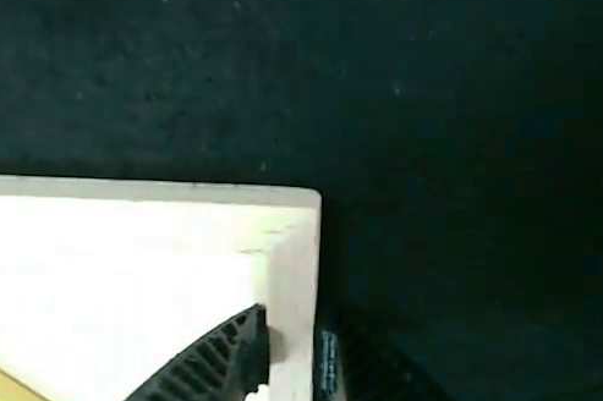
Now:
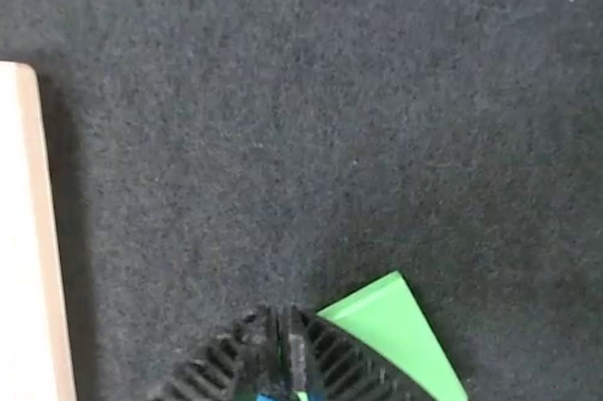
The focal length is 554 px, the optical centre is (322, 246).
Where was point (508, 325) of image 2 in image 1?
out of view
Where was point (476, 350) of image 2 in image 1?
out of view
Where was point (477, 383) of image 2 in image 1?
out of view
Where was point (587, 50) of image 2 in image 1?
out of view
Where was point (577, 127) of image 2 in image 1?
out of view
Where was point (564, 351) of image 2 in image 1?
out of view
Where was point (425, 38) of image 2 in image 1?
out of view
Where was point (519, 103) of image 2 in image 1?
out of view
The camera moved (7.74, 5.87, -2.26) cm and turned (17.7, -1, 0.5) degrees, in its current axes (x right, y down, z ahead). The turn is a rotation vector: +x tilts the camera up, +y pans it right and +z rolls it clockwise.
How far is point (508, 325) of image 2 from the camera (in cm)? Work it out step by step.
Match in image 1: out of view, so can't triangulate
Depth by eye ≈ 13.5 cm
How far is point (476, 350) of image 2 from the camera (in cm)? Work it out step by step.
Match in image 1: out of view, so can't triangulate
Depth by eye ≈ 13.6 cm
